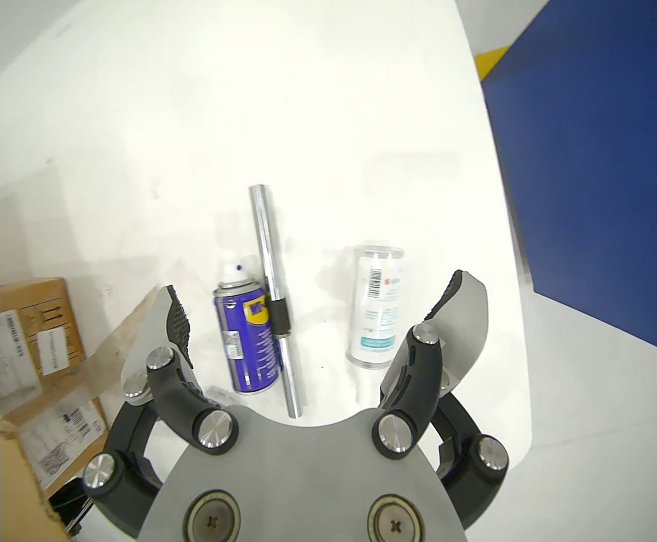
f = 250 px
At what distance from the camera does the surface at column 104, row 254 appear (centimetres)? approx. 27.6 cm
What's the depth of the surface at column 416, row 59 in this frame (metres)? approx. 0.181 m
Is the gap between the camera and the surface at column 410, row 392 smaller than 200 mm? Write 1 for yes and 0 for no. 1
